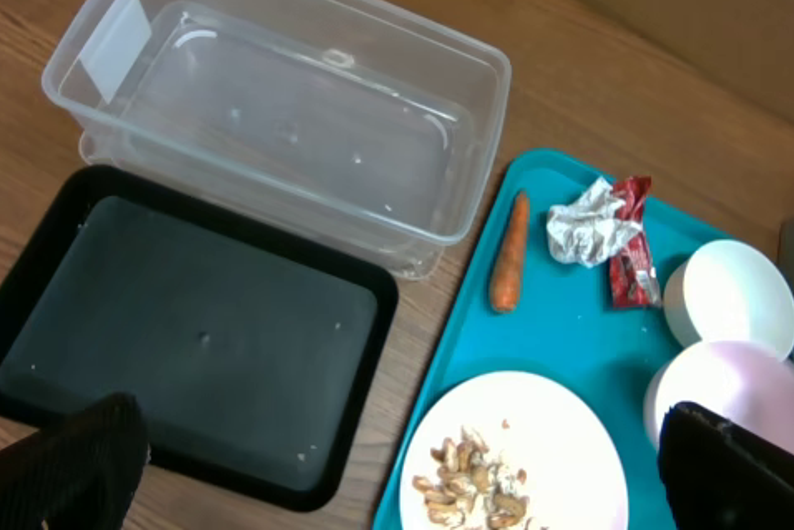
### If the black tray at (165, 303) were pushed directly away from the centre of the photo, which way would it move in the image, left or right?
Left

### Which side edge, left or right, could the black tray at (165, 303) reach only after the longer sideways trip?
Right

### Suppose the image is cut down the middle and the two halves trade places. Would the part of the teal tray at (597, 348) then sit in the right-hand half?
No

